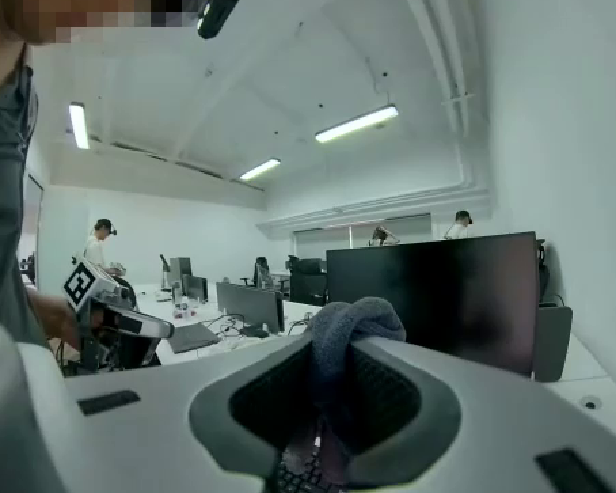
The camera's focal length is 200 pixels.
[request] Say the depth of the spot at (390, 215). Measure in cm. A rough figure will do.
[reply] approximately 347 centimeters
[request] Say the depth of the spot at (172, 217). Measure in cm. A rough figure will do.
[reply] approximately 383 centimeters
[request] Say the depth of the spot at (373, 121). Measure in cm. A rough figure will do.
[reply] approximately 218 centimeters
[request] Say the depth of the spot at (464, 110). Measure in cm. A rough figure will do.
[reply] approximately 174 centimeters
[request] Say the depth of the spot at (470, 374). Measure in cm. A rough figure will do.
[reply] approximately 5 centimeters
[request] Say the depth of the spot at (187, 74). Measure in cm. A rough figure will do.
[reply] approximately 190 centimeters
